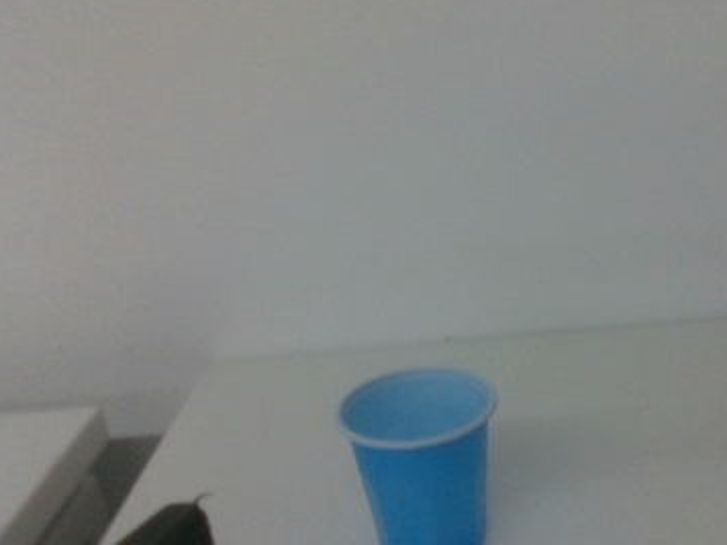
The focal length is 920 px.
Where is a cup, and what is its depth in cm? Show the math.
Position in the image: (413, 415)
Opposite edges: (358, 469), (485, 469)
Size in pixels = 485 - 358 = 127 px
Actual size ~ 5.4 cm
Distance from the camera = focal length * actual size / size in pixels = 920 * 5.4 / 127 = 39.1 cm
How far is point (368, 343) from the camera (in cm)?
65.8
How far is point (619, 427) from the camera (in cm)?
52.1
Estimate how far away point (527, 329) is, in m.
0.65
